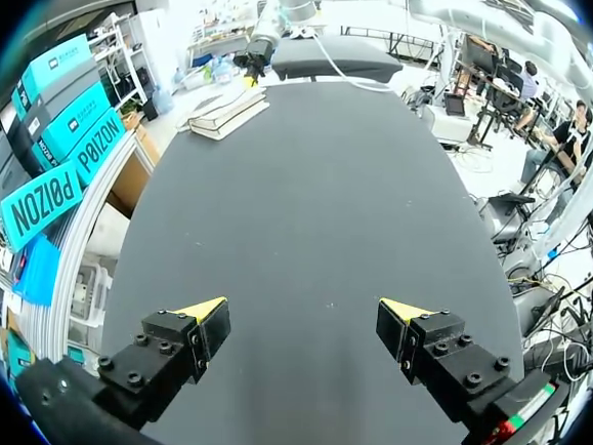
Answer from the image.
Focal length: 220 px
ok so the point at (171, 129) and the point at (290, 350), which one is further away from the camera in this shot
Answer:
Between the point at (171, 129) and the point at (290, 350), the greater distance from the camera belongs to the point at (171, 129).
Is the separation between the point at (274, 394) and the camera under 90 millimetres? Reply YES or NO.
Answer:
NO
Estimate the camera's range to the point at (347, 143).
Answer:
From the viewpoint of this photo, the point at (347, 143) is 424 millimetres away.
